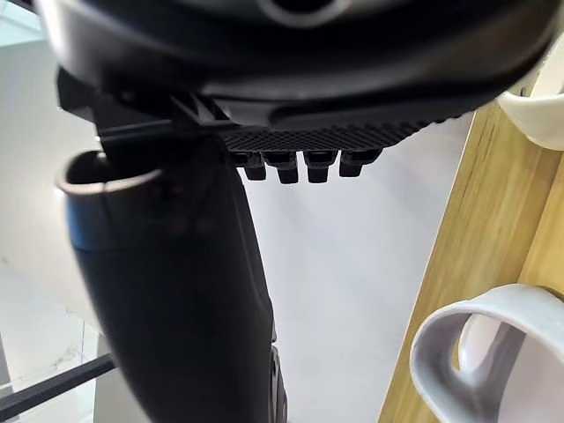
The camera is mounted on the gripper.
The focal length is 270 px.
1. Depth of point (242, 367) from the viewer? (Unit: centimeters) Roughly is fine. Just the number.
6
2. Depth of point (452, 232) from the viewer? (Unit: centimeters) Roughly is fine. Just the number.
25
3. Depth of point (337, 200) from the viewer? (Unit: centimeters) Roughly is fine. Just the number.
35
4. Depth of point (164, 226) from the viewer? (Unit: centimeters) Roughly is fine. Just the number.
5
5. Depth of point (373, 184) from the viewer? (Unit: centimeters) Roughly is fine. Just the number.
33
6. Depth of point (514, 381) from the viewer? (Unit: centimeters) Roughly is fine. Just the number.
21
